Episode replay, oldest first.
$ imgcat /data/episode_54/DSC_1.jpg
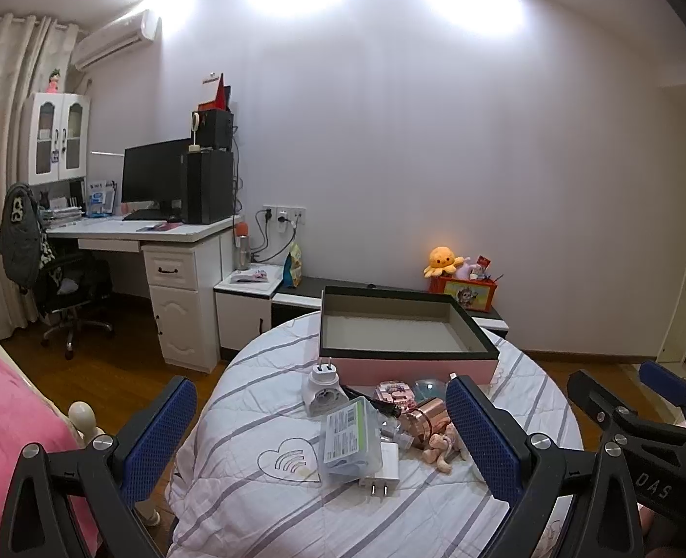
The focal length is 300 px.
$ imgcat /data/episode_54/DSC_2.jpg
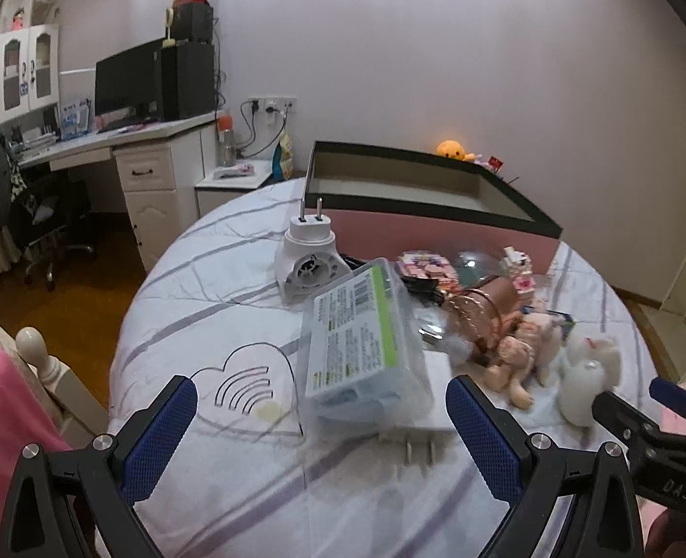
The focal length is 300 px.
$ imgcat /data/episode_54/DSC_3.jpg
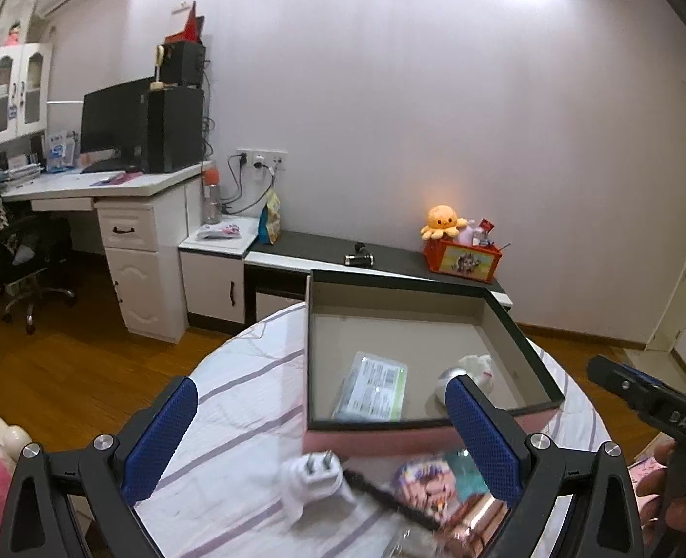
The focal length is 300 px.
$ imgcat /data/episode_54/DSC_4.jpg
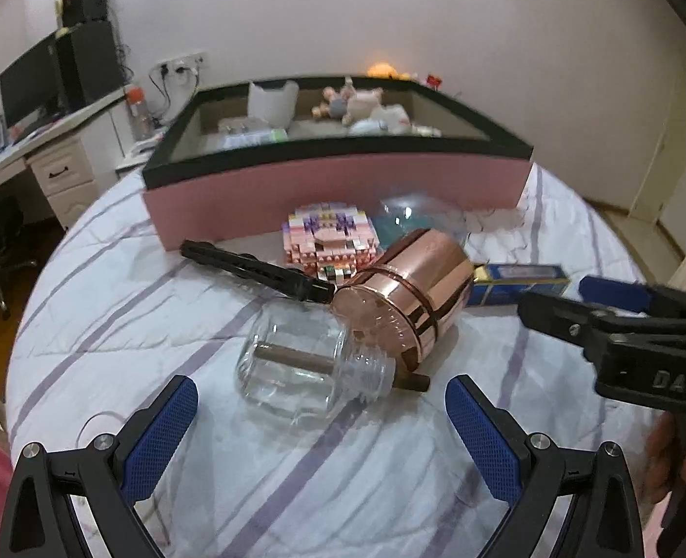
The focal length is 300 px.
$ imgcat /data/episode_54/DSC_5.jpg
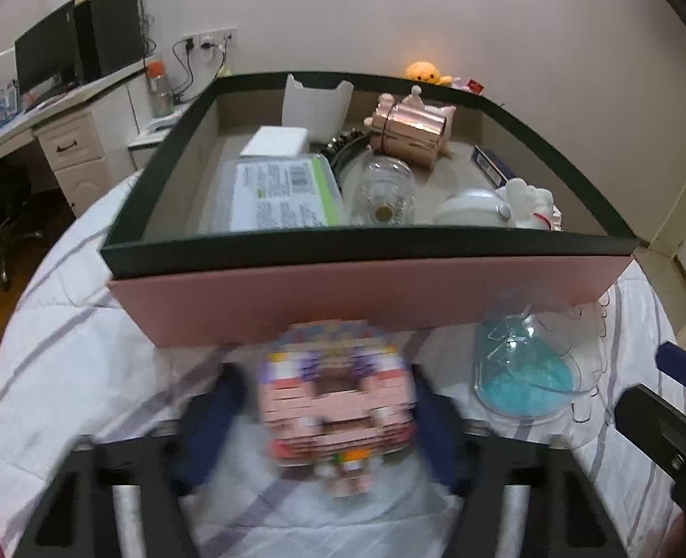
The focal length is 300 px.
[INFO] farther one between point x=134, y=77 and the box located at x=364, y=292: Point x=134, y=77
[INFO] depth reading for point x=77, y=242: 144 mm
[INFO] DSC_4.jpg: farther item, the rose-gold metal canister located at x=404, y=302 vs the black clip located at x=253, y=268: The black clip
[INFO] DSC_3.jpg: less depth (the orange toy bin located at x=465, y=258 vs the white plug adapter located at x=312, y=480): The white plug adapter
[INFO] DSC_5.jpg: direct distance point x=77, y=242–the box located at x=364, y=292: 194 mm
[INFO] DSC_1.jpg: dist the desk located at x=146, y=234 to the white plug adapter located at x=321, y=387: 1216 mm
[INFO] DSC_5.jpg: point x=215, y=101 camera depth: 216 mm
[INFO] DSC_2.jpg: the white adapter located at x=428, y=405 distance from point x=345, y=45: 1489 mm
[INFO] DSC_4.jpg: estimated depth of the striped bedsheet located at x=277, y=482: 89 mm
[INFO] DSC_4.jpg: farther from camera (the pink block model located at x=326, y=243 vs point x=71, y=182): Point x=71, y=182
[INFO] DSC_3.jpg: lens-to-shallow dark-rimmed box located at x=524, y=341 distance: 336 mm
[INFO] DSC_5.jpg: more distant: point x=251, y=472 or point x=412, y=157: Point x=412, y=157
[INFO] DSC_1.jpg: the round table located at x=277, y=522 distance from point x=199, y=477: 116 mm
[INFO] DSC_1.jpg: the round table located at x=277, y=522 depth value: 202 mm
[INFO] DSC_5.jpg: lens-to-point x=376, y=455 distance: 92 mm
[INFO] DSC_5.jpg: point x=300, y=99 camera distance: 200 mm
